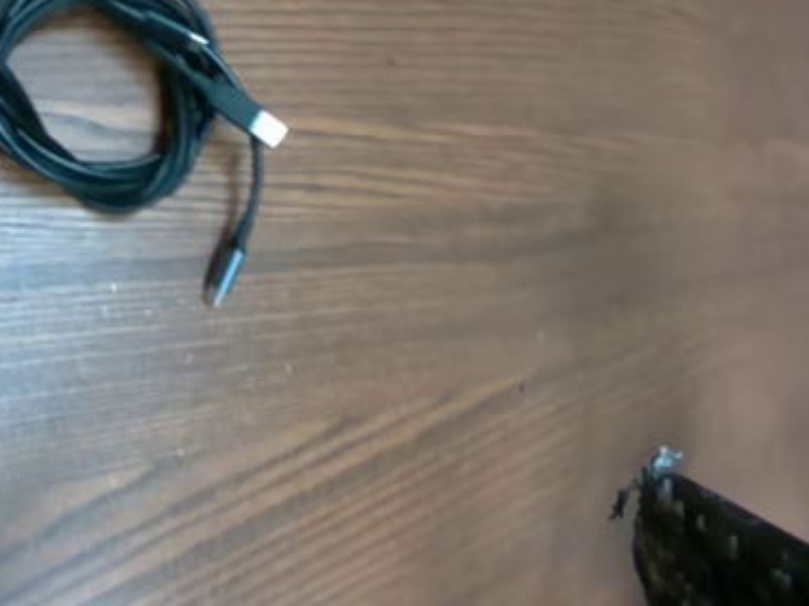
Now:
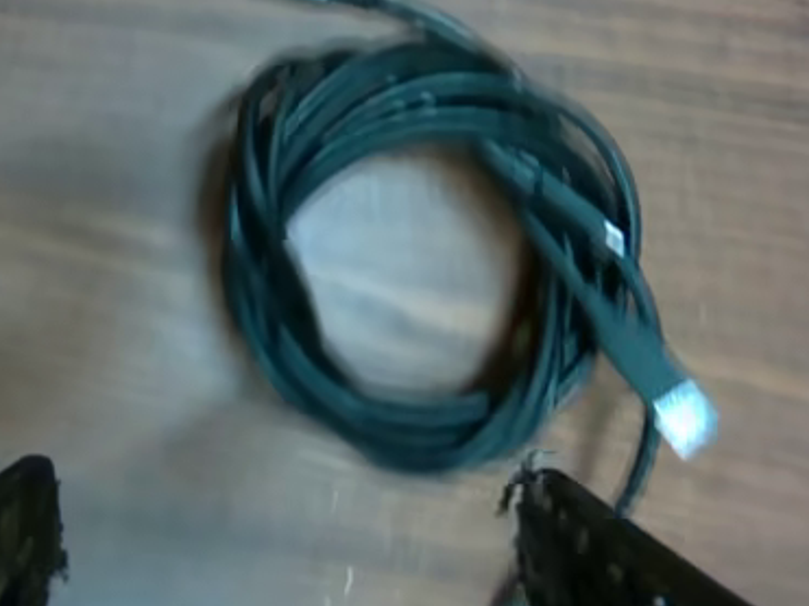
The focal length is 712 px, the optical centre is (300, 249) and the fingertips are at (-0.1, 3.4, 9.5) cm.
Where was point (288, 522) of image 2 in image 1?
[64, 265]
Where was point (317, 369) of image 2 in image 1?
[50, 152]
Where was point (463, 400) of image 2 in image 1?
[145, 157]
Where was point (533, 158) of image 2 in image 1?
[141, 6]
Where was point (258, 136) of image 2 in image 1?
out of view
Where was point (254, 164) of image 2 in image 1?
out of view
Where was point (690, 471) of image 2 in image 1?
[296, 186]
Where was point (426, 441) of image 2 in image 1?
[131, 186]
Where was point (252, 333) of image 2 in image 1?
[3, 140]
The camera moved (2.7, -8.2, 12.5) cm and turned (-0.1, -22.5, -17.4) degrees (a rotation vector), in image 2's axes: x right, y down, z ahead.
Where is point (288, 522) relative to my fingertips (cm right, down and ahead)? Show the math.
Same point in image 1: (64, 265)
Lens distortion: small
With the camera's turn undone = (64, 265) rotated by (0.1, 22.5, 17.4) degrees = (354, 236)
Shift in y = 236 - 522 = -286 px
Pixels from centre = 236 - 249 = -13 px
Depth = (focal length * move down - pixels from centre * move ahead) / shift = (712 * (-8.2) - (-13) * 12.5) / (-286) = (-5838.4 - (-162.5)) / (-286) = -5675.9 / (-286) = 19.8 cm
Right of the camera = (x - centre x) * depth / focal length = (288 - 300) * 19.8 / 712 = -0.3 cm
Down from the camera = (y - centre y) * depth / focal length = (522 - 249) * 19.8 / 712 = 7.6 cm
Offset = (right, down, depth) - fingertips = (-0.3, 7.6, 19.8) - (-0.1, 3.4, 9.5) = (-0.2, 4.2, 10.3) cm
Between the fingers? no
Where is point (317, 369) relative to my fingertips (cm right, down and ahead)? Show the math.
Same point in image 1: (50, 152)
Lens distortion: small
With the camera's turn undone = (50, 152) rotated by (0.1, 22.5, 17.4) degrees = (373, 130)
Shift in y = 130 - 369 = -239 px
Pixels from centre = 130 - 249 = -119 px
Depth = (focal length * move down - pixels from centre * move ahead) / shift = (712 * (-8.2) - (-119) * 12.5) / (-239) = (-5838.4 - (-1487.5)) / (-239) = -4350.9 / (-239) = 18.2 cm
Right of the camera = (x - centre x) * depth / focal length = (317 - 300) * 18.2 / 712 = 0.4 cm
Down from the camera = (y - centre y) * depth / focal length = (369 - 249) * 18.2 / 712 = 3.1 cm
Offset = (right, down, depth) - fingertips = (0.4, 3.1, 18.2) - (-0.1, 3.4, 9.5) = (0.5, -0.3, 8.7) cm
Between the fingers? no
